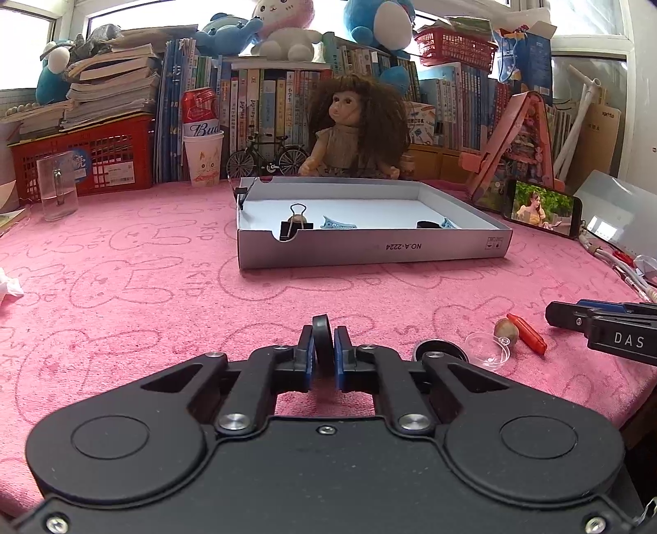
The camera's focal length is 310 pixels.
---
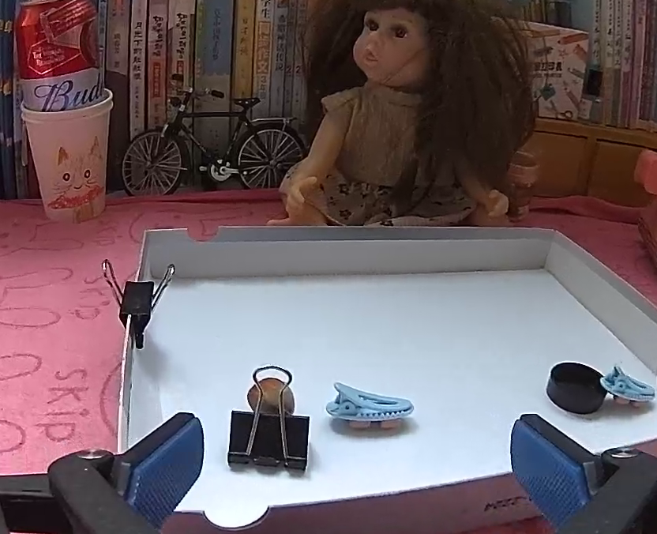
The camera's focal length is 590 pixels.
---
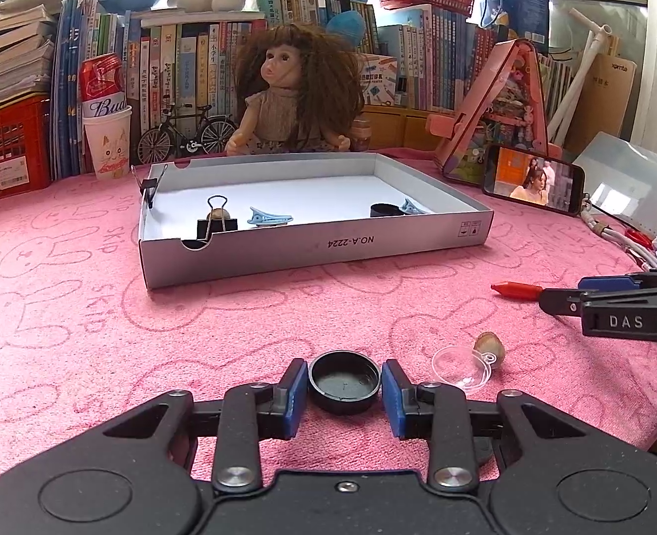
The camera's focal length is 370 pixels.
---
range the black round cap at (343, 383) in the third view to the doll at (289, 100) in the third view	44cm
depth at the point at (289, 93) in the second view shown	53cm
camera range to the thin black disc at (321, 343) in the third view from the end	13cm
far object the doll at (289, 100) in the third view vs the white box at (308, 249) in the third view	The doll
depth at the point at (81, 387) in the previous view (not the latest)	27cm
